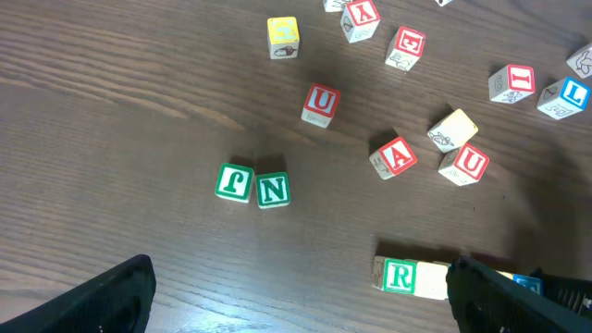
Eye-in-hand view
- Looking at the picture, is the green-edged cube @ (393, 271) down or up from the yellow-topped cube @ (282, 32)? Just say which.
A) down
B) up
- A)
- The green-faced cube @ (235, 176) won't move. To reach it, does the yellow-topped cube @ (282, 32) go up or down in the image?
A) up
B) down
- B)
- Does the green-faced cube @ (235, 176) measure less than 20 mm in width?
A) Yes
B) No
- B)
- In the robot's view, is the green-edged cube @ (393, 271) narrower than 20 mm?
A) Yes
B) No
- B)
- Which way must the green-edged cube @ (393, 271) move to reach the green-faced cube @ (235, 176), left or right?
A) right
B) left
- B)
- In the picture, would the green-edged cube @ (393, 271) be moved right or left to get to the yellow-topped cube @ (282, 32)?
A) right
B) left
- B)
